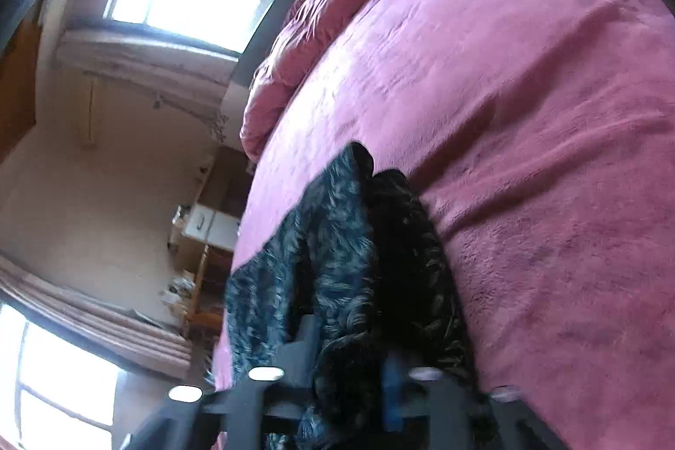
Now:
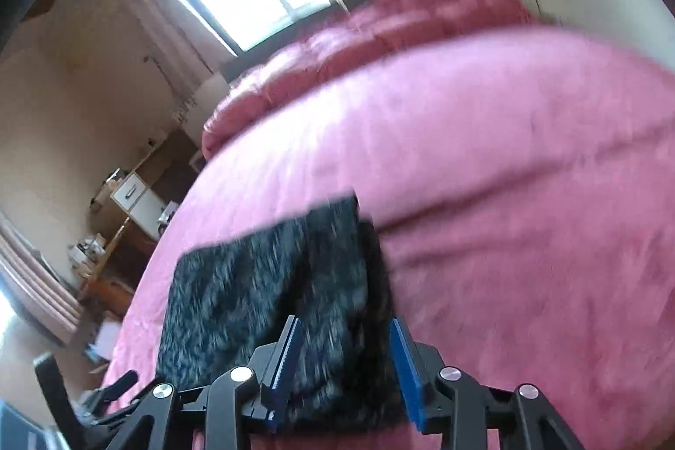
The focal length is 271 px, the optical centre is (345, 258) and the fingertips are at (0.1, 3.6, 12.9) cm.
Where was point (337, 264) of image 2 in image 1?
[340, 248]
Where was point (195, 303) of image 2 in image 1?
[239, 331]
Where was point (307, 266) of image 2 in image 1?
[308, 263]
